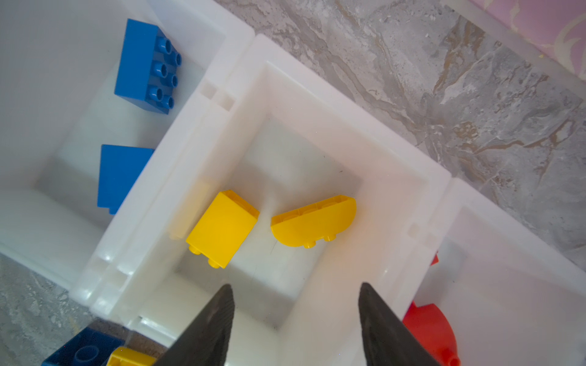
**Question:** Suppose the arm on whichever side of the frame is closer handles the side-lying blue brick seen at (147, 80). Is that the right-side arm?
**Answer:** No

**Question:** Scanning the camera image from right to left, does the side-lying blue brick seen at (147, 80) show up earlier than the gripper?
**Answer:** No

